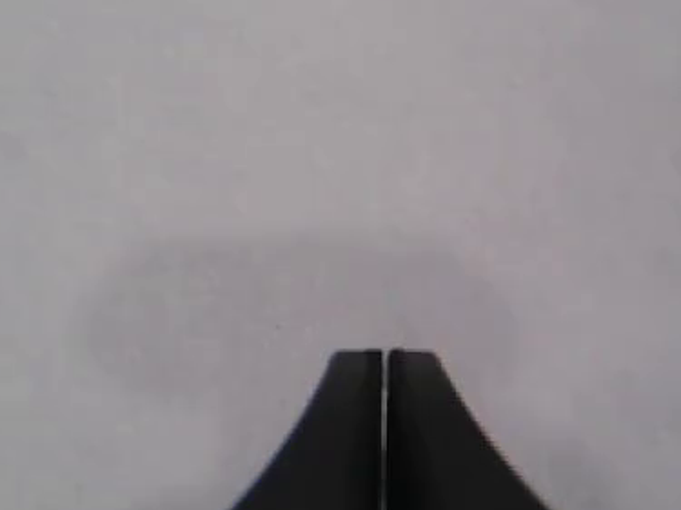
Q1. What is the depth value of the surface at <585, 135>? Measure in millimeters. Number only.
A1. 214

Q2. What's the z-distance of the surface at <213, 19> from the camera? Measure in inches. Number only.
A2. 8.4

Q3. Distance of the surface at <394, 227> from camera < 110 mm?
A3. No

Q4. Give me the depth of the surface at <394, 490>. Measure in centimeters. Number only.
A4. 10.5

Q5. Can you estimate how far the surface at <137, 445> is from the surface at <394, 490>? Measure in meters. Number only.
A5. 0.079

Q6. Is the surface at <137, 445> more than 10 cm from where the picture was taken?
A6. Yes

